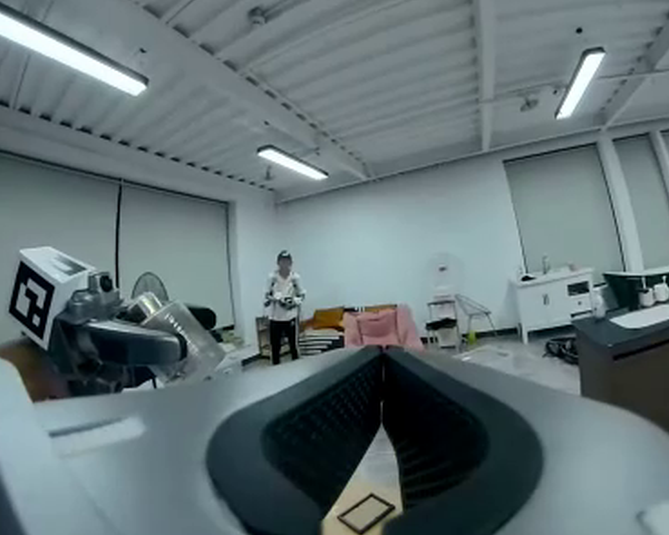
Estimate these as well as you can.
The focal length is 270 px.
From the lens, the surface at [455, 33] is about 1.47 metres away.
The distance separating the surface at [530, 314] and the surface at [575, 354] is roughly 0.96 metres.
Comparing how far the surface at [542, 356] and the surface at [530, 314] are from the camera, the nearer is the surface at [542, 356].
The depth of the surface at [472, 86] is 2.13 metres.
Straight-line distance, the surface at [363, 329] to the surface at [455, 33]: 2.68 metres.
From where the picture was taken, the surface at [575, 354] is about 2.01 metres away.
Between the surface at [278, 64] and the surface at [363, 329], the one closer to the camera is the surface at [278, 64].
A string stretched from the surface at [542, 356] to the surface at [278, 64] would measure 3.83 metres.
